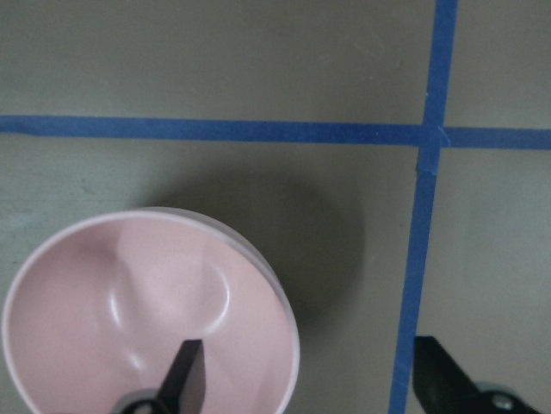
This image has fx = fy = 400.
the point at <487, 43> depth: 0.178 metres
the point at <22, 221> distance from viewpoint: 0.202 metres
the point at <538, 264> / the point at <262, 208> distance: 0.144 metres
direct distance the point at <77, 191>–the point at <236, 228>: 0.081 metres
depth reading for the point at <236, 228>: 0.202 metres
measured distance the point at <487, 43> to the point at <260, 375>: 0.182 metres
